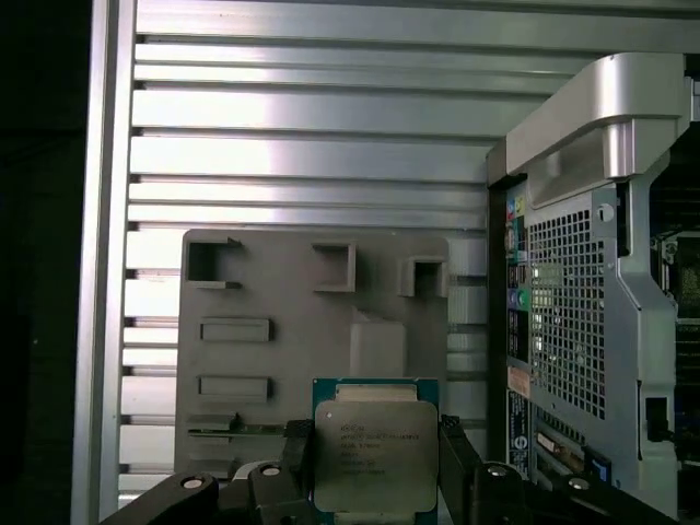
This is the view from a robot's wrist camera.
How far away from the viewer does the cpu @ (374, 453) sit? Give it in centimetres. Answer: Its depth is about 14.8 centimetres.
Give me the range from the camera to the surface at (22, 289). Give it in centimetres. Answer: Maybe 116.6 centimetres.
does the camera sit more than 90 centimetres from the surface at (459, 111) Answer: nope
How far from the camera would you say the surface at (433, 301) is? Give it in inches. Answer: 14.1 inches, roughly.
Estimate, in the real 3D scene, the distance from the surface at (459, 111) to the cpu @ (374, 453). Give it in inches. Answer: They're about 12.1 inches apart.
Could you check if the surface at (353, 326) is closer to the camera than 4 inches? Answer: nope
